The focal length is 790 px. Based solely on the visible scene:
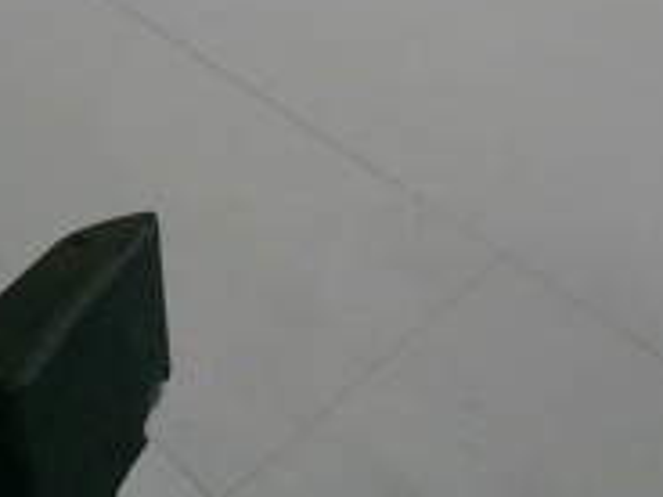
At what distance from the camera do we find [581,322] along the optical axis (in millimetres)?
186

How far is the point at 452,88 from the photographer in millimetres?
249

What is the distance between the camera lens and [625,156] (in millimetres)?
223

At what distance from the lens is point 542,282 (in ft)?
0.638

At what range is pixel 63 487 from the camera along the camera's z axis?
0.241 ft

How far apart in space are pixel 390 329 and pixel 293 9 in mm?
146

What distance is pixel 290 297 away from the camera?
197 millimetres

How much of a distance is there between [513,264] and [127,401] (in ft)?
0.431

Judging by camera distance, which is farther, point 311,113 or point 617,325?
point 311,113

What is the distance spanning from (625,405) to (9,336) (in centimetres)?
13.8

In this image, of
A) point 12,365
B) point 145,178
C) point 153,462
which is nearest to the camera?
point 12,365

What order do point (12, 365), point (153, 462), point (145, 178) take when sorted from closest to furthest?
1. point (12, 365)
2. point (153, 462)
3. point (145, 178)

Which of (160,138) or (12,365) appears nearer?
(12,365)

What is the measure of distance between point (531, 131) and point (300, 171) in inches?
2.78

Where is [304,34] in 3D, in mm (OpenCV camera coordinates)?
(-9, -75, 273)

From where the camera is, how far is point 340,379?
7.08 inches

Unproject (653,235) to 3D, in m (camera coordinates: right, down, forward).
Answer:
(0.086, -0.003, 0.202)

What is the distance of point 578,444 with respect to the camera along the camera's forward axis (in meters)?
0.165

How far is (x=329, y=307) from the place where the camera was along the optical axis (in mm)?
194

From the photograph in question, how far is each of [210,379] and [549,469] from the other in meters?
0.077

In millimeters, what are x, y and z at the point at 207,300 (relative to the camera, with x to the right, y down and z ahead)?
(-30, 13, 198)

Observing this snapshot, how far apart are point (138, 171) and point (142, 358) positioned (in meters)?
0.148

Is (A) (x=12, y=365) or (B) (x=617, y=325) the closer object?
(A) (x=12, y=365)
